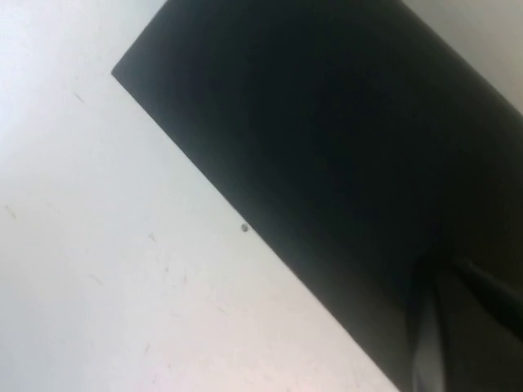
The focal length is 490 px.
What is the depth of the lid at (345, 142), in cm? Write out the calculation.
Real size ≈ 9.5 cm
Opposite edges: (253, 228), (449, 48)
Size in pixels = √((449 - 253)² + (228 - 48)²) = 266 px
Depth = focal length × real size / size in pixels = 490 × 9.5 / 266 = 17.5 cm
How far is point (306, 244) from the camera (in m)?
0.18
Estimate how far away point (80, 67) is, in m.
0.23
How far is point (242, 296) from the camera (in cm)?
21.1
